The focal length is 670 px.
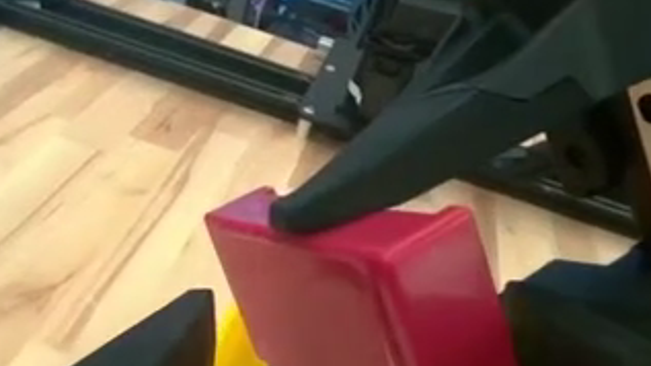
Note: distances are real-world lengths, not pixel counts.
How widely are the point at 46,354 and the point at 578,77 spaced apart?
0.312 metres

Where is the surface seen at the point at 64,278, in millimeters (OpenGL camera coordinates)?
(-152, -56, -382)

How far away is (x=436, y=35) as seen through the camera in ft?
1.780

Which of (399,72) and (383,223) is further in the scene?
(399,72)

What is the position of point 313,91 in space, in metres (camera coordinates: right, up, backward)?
(-0.012, 0.084, -0.617)

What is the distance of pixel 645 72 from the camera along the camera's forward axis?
0.355 ft

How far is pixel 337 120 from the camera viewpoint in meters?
0.593

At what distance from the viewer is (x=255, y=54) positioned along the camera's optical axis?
27.89 inches

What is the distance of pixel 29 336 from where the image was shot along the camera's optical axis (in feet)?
1.118

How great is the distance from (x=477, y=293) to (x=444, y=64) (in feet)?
0.179

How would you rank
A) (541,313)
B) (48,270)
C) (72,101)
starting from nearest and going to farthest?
(541,313) < (48,270) < (72,101)

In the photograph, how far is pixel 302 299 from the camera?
0.109 metres

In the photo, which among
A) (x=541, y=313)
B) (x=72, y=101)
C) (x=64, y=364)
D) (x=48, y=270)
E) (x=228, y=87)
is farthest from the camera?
(x=228, y=87)

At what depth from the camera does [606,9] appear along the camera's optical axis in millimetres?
107

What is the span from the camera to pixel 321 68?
0.655 metres

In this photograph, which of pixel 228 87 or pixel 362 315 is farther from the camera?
pixel 228 87

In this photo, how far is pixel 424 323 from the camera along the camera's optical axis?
92 millimetres

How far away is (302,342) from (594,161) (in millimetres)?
75

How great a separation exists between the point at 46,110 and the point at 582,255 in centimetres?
45.2

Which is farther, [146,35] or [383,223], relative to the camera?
[146,35]

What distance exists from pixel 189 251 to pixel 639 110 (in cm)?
33.9

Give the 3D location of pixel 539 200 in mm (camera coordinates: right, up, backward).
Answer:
(193, -16, -607)

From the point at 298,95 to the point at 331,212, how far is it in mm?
522
